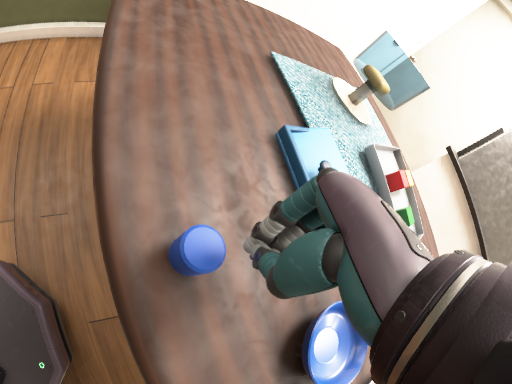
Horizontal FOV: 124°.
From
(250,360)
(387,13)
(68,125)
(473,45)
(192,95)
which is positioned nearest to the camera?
(250,360)

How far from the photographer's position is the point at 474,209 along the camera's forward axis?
1.414 metres

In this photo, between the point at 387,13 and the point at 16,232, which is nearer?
the point at 16,232

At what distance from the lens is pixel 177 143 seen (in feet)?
0.908

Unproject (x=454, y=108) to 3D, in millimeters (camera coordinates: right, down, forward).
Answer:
(2326, -979, 1961)

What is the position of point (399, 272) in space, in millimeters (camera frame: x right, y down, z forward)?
(48, 27, 65)

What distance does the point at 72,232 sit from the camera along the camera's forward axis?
0.742m

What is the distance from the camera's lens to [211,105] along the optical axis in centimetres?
33.3

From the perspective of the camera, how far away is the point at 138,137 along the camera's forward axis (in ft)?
0.819

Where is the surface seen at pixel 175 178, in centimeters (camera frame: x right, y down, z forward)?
(-9.2, -1.5, 25.9)

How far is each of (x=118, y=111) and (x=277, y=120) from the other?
264mm

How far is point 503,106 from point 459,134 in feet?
2.296

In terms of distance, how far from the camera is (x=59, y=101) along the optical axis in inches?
33.73

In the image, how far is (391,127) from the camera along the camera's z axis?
268.3cm

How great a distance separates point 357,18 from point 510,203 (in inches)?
76.55

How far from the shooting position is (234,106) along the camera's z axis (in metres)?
0.359

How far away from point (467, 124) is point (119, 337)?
3453mm

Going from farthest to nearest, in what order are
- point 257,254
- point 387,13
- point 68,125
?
point 387,13 > point 68,125 > point 257,254

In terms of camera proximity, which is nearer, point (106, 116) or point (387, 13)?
point (106, 116)

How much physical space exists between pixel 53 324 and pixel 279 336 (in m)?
0.714

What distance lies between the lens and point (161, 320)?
7.53 inches

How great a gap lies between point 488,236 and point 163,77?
8.196 ft

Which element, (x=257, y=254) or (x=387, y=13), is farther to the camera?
(x=387, y=13)
